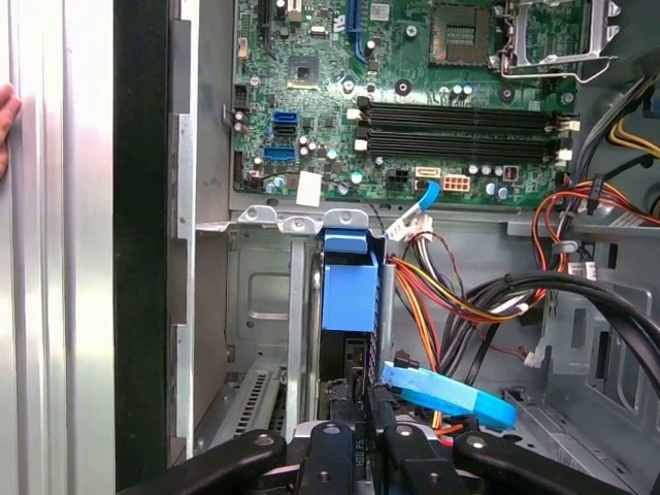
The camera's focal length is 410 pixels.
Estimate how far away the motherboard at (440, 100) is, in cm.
29.6
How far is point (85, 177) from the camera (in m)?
0.32
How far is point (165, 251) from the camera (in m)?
0.14
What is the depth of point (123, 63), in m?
0.14
